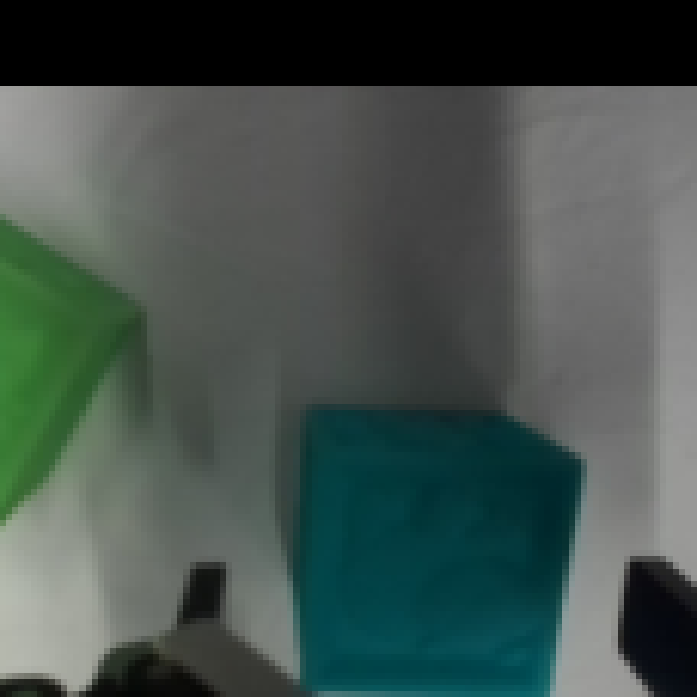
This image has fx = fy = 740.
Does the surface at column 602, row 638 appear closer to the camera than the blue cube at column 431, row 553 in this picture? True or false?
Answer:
False
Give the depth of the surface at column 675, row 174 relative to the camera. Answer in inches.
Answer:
About 8.0 inches from the camera.
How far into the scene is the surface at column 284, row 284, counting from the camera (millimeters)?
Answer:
About 195 millimeters.
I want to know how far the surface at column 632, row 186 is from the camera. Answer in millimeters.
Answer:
I'd estimate 203 millimeters.
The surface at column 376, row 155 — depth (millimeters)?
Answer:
Somewhere near 195 millimeters.
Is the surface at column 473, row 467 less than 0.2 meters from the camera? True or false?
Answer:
True
